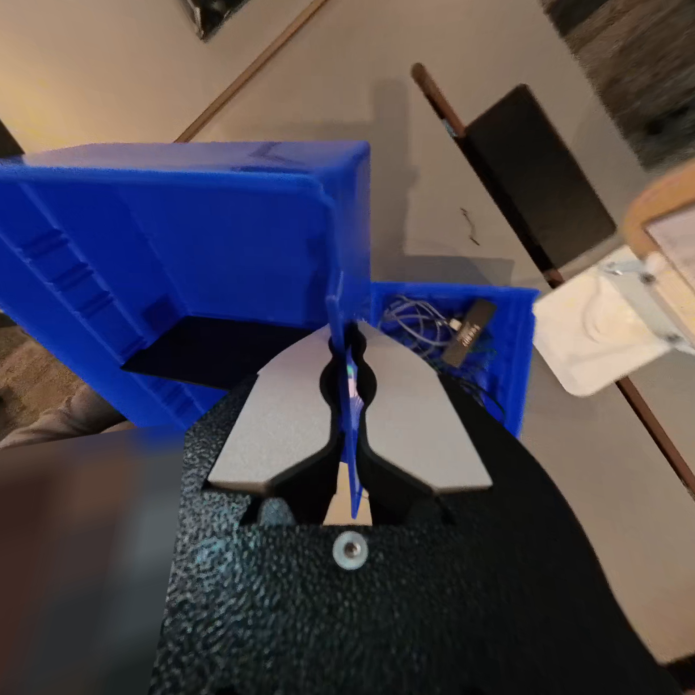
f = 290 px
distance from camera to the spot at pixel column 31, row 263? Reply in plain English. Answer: The range from the camera to the spot at pixel column 31, row 263 is 169 millimeters.
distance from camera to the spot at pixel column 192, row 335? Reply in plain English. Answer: The range from the camera to the spot at pixel column 192, row 335 is 245 millimeters.
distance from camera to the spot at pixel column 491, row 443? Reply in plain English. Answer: The range from the camera to the spot at pixel column 491, row 443 is 73 millimeters.
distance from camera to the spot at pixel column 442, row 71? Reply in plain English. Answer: The range from the camera to the spot at pixel column 442, row 71 is 423 millimeters.
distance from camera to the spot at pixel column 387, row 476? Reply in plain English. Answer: The range from the camera to the spot at pixel column 387, row 476 is 69 millimeters.
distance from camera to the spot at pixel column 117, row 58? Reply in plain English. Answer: The range from the camera to the spot at pixel column 117, row 58 is 472 millimeters.
